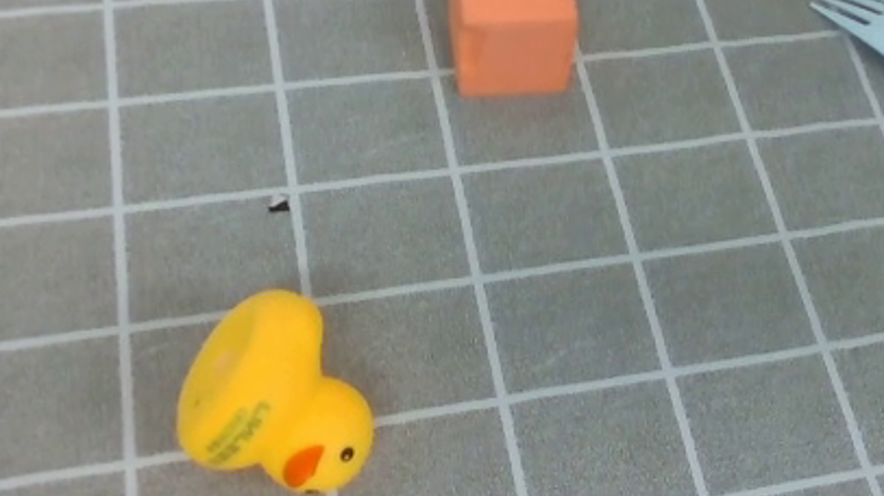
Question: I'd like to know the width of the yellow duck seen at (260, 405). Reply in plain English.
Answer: For the yellow duck seen at (260, 405), the width is 48 millimetres.

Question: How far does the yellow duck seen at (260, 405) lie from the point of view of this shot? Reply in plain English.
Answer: Along the camera's viewing axis, the yellow duck seen at (260, 405) is 322 millimetres out.

